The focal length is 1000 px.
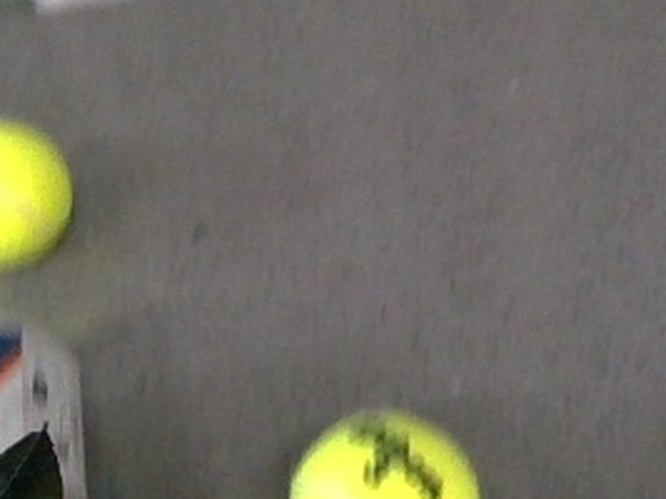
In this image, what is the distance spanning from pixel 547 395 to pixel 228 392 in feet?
0.446

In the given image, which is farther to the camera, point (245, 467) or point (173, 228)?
point (173, 228)

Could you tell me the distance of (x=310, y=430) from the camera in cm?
41.3

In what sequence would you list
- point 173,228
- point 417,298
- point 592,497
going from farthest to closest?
point 173,228, point 417,298, point 592,497

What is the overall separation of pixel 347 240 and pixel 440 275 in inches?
1.98

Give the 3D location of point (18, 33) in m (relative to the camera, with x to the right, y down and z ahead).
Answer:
(-0.196, -0.135, 0.629)

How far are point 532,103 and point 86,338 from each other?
0.269 metres

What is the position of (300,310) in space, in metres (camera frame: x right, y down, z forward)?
(-0.014, 0.028, 0.457)

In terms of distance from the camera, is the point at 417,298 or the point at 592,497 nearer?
the point at 592,497

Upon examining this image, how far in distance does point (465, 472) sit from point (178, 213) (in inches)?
8.87

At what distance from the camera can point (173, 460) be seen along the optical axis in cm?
40.9

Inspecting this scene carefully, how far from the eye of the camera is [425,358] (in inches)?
17.09

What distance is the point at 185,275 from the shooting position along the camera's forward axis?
47.9 cm

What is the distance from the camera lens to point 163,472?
0.405 meters

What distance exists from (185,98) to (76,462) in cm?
24.9

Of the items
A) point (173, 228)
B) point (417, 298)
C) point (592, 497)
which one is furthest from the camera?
point (173, 228)

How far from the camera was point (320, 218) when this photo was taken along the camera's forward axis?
0.497 m

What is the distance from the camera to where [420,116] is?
547mm

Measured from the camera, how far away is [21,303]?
18.65 inches

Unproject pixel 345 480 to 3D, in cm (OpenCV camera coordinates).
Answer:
(0.4, 7.6, 33.0)

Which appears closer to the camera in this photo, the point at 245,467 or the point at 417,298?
the point at 245,467

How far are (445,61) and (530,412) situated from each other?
24.6 centimetres

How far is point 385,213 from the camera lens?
1.629 ft
